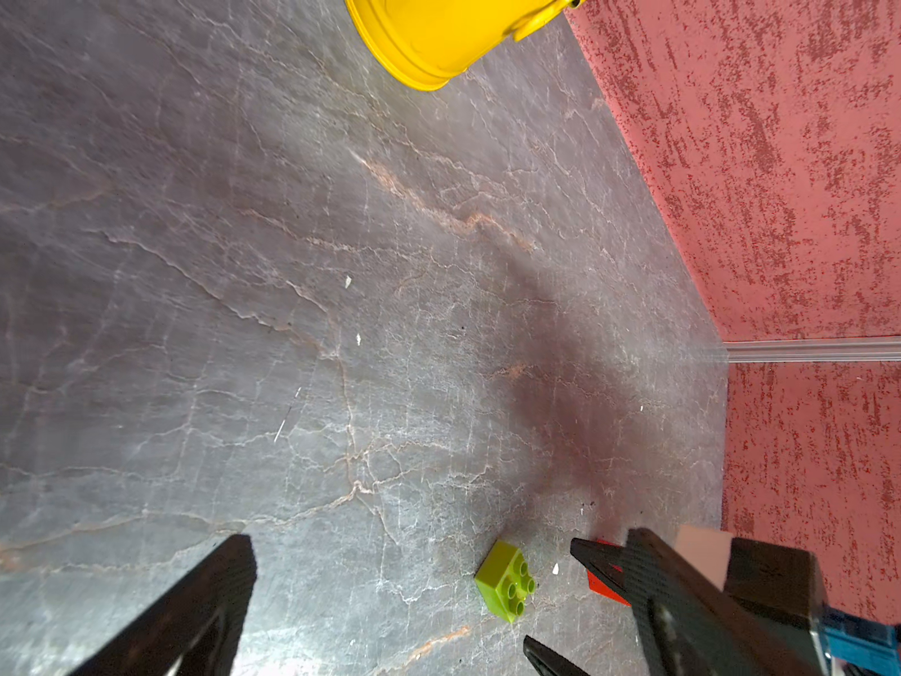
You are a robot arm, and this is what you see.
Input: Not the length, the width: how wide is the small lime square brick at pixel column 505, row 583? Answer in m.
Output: The estimated width of the small lime square brick at pixel column 505, row 583 is 0.039 m.
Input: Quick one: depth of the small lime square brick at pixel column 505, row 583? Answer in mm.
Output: Seen from the camera, the small lime square brick at pixel column 505, row 583 lies at a depth of 249 mm.
